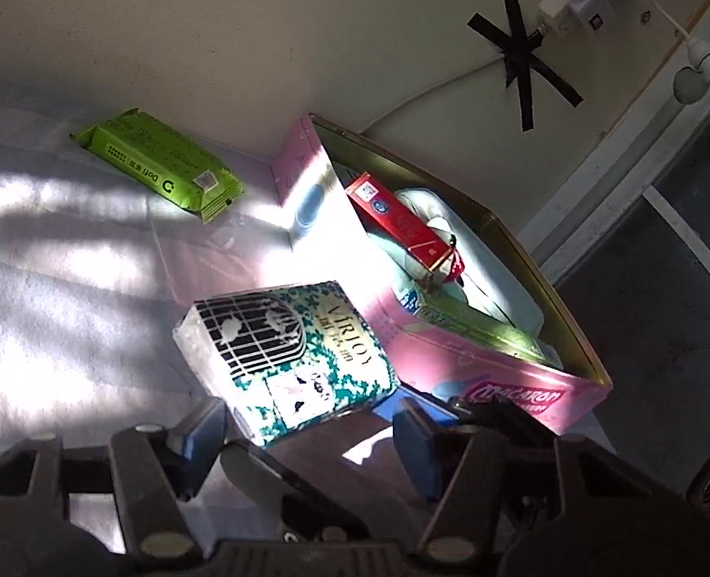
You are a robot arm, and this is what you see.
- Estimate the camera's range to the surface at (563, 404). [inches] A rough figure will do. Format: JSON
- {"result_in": 15}
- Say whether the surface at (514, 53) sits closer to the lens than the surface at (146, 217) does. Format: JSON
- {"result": false}
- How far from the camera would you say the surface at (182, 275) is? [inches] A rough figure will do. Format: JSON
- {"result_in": 11}
